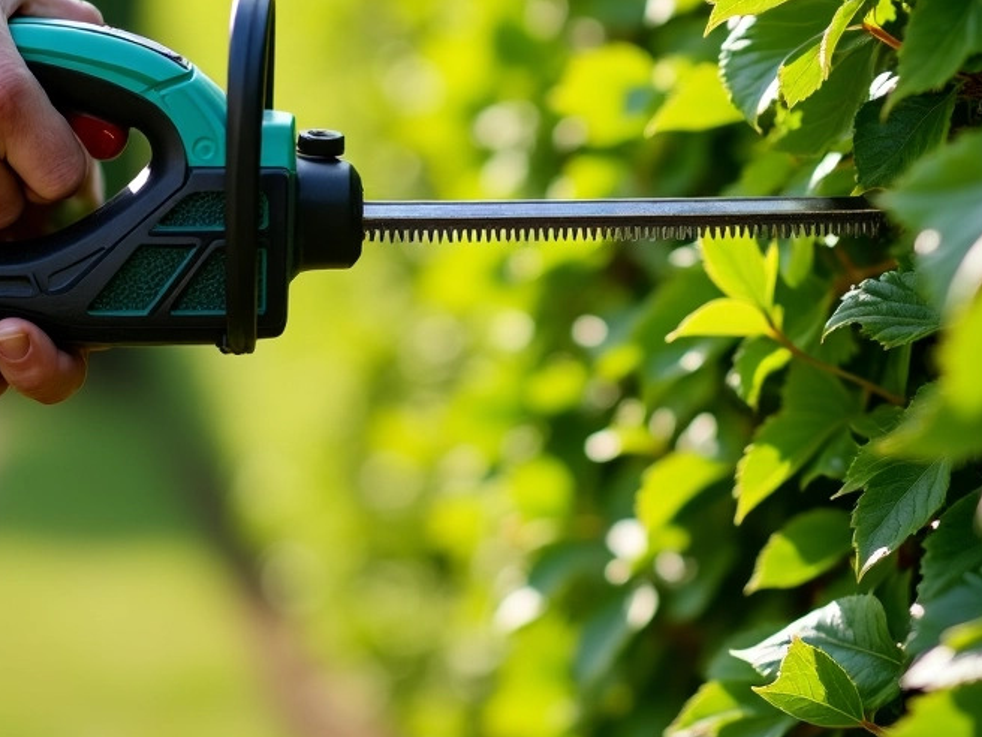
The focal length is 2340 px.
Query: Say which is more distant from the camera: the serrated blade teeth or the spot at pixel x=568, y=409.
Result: The spot at pixel x=568, y=409.
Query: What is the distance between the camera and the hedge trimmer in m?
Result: 0.822 m.
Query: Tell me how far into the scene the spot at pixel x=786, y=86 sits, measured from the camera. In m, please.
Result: 0.743 m.
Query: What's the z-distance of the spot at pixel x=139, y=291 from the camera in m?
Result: 0.831 m.
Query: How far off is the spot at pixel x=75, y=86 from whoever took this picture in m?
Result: 0.846 m.
